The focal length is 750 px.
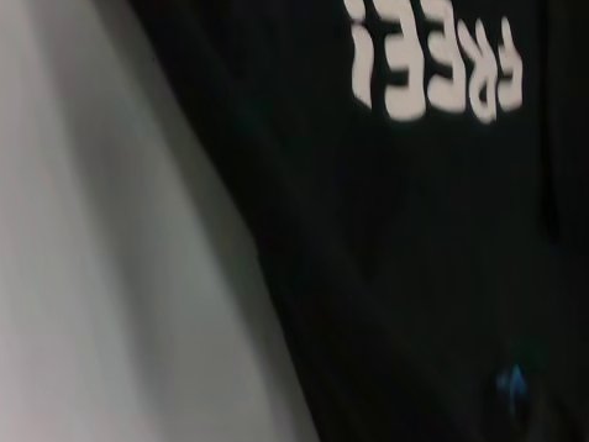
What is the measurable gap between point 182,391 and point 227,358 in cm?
2.0

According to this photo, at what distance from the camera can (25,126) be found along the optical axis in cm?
17.8

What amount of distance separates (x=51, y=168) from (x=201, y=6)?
0.07 m

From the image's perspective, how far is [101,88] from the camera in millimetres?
197

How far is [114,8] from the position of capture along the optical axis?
0.20 m

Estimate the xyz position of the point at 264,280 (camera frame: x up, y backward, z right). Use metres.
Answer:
(-0.019, -0.237, -0.009)

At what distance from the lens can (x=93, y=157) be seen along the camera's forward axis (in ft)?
0.63

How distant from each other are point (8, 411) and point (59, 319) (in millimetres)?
24

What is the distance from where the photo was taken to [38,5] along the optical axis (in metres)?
0.18

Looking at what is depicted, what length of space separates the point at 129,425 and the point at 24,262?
0.05 meters

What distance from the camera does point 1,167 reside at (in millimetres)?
173

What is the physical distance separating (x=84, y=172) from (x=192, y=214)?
0.04 m

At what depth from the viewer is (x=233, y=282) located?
0.747 ft

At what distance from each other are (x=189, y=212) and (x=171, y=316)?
0.099 ft

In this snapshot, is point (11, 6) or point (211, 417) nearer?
point (11, 6)

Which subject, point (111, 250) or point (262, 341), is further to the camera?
point (262, 341)

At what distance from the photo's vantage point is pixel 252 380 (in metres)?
0.23

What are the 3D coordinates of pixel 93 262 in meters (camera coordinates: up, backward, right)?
(-0.010, -0.189, -0.050)

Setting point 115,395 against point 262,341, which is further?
point 262,341

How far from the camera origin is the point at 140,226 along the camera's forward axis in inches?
7.96

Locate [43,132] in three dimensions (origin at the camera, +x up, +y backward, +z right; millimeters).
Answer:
(21, -182, -60)
